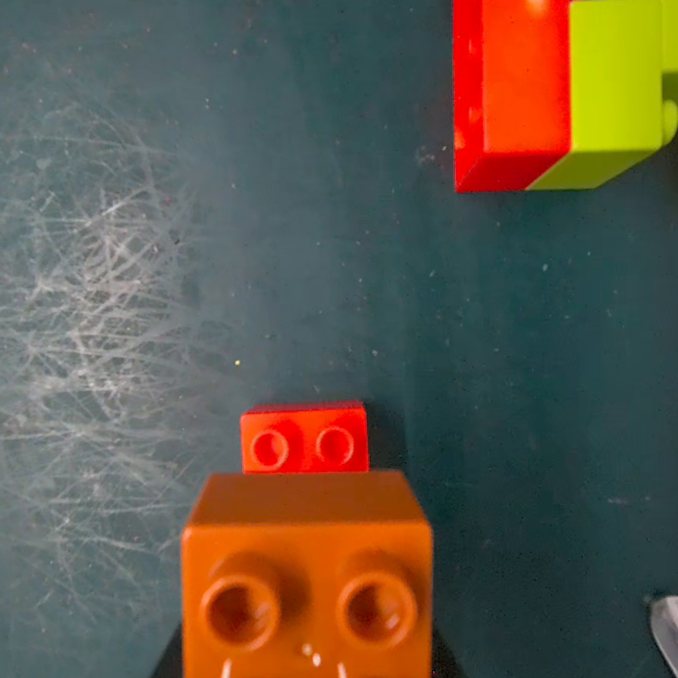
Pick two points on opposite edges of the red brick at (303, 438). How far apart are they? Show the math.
Actual size ≈ 3.3 cm
Opposite edges: (240, 442), (367, 435)
Size in the image = √((367 − 240)² + (442 − 435)²) = 127 px
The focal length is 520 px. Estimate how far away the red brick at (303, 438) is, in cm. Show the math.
Distance = focal length × actual size ÷ size in the image = 520 × 3.3 ÷ 127 = 13.5 cm
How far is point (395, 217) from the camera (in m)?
0.151
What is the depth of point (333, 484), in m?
0.081
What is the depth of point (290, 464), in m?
0.131
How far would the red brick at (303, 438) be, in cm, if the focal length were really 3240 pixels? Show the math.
Distance = focal length × actual size ÷ size in the image = 3240 × 3.3 ÷ 127 = 84.2 cm
